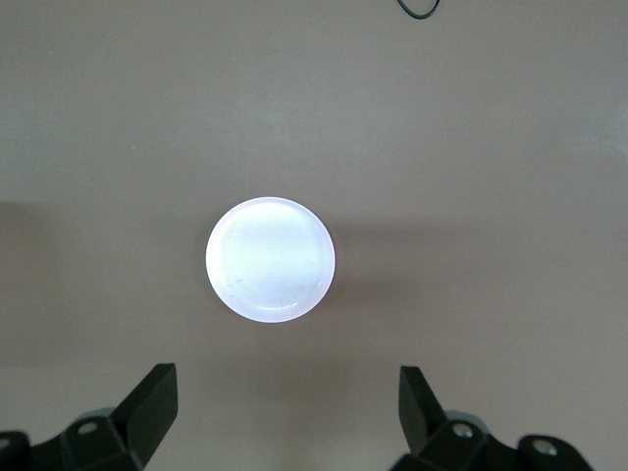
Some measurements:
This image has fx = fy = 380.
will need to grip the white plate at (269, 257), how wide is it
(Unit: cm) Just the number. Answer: 18.5
